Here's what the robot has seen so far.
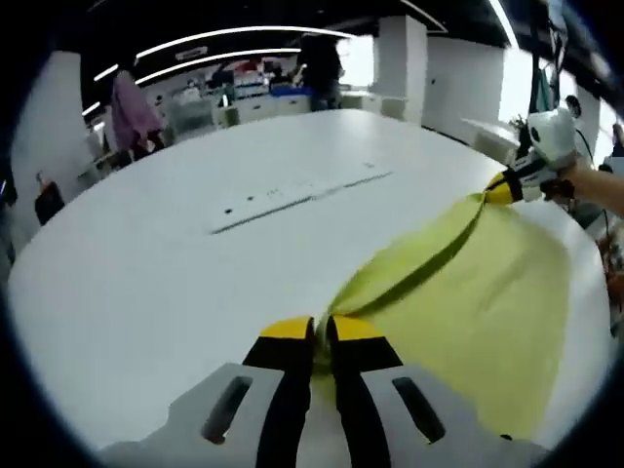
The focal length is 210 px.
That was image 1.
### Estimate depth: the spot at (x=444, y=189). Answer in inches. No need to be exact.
approximately 11 inches

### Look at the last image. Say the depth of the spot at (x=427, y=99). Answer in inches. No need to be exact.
approximately 149 inches

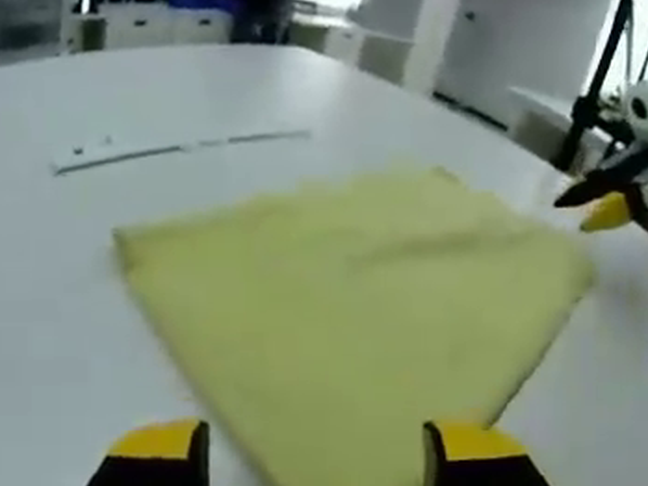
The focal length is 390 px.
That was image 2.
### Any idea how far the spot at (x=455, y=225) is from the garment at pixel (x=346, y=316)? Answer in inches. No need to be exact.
approximately 6 inches

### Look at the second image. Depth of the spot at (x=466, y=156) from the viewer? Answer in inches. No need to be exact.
approximately 21 inches

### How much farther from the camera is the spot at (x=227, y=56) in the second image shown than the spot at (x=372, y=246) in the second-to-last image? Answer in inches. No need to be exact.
22 inches

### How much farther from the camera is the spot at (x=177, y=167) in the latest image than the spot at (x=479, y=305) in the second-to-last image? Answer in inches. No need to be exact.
8 inches

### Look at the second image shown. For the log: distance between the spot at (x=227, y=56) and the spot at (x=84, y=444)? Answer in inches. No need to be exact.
approximately 32 inches

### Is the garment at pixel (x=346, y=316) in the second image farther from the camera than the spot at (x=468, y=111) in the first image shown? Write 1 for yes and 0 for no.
0

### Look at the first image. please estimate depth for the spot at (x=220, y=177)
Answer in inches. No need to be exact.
approximately 12 inches

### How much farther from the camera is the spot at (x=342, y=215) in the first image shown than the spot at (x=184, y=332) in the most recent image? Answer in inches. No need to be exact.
2 inches

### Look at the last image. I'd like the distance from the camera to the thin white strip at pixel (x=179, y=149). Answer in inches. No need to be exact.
approximately 14 inches

